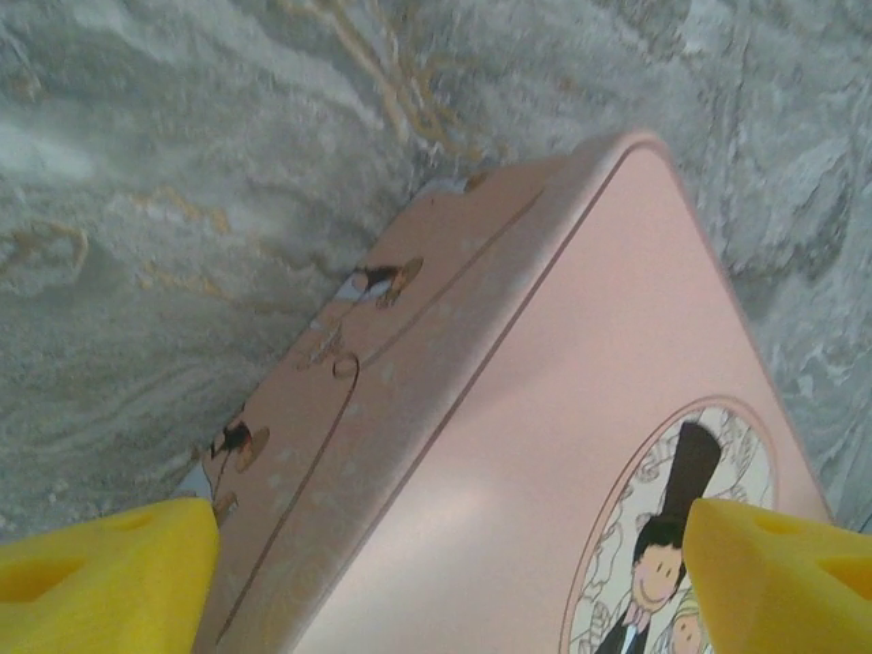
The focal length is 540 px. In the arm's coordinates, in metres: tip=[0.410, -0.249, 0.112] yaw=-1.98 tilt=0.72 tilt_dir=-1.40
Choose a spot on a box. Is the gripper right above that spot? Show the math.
Box: at (470, 463)
Spot straight below the gripper: (422, 512)
Offset right in the image ~ 0.011 m
Offset up in the image ~ 0.007 m
Image right, in the arm's axes = (cos(yaw), sin(yaw)) = (cos(-1.98), sin(-1.98)) = (-0.398, -0.917)
Image up, in the arm's axes = (-sin(yaw), cos(yaw)) = (0.917, -0.398)
Move = offset right * image right + offset up * image up = 0.011 * (-0.398, -0.917) + 0.007 * (0.917, -0.398) = (0.002, -0.013) m
New position = tip + move = (0.410, -0.249) + (0.002, -0.013) = (0.412, -0.262) m
Length of the move = sqrt(0.002**2 + (-0.013)**2) = 0.013 m
Lined up (within 0.02 m)? 0.013 < 0.02, so yes
